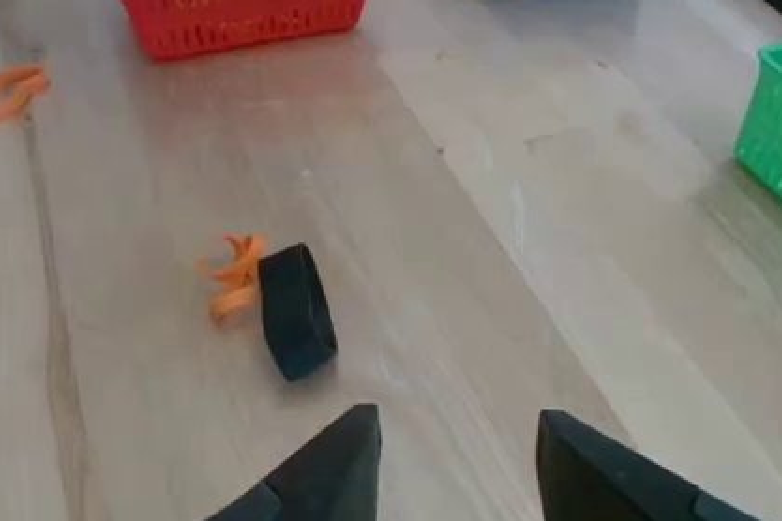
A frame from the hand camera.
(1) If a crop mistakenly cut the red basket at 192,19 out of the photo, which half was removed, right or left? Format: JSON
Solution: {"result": "left"}
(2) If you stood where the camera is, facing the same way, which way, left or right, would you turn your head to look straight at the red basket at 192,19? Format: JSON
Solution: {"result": "left"}
